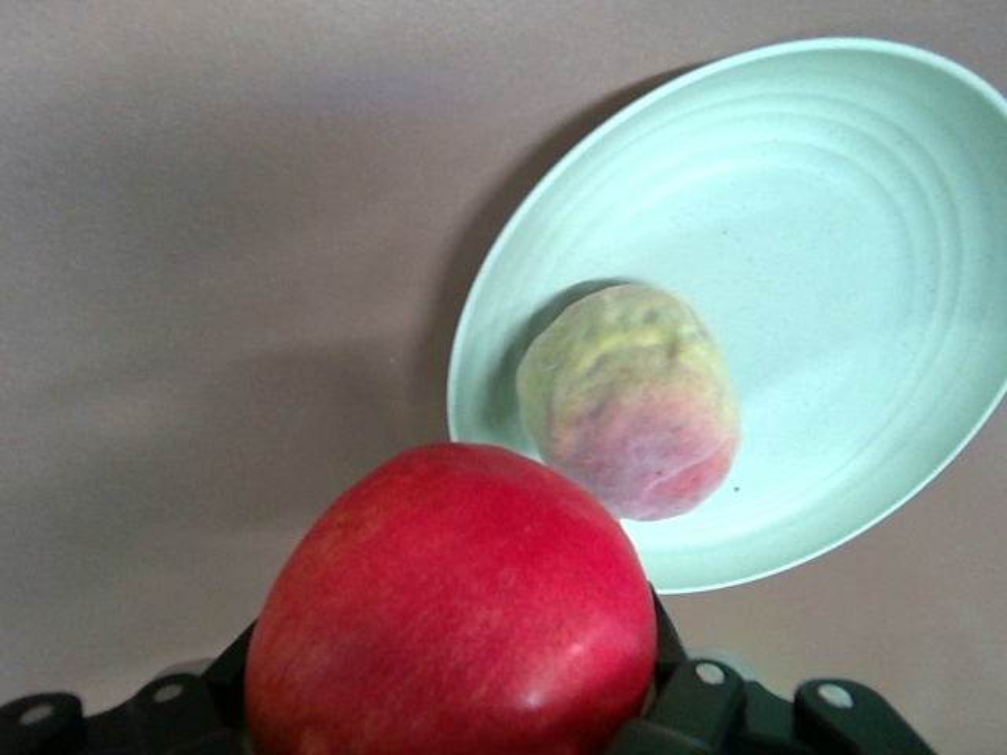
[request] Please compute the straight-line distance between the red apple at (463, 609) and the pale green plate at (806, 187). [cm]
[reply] 18.8cm.
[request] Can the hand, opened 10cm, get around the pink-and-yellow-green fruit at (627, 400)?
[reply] Yes.
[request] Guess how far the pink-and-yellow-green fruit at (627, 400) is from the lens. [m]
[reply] 0.177m.
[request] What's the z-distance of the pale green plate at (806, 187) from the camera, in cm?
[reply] 20.9cm.
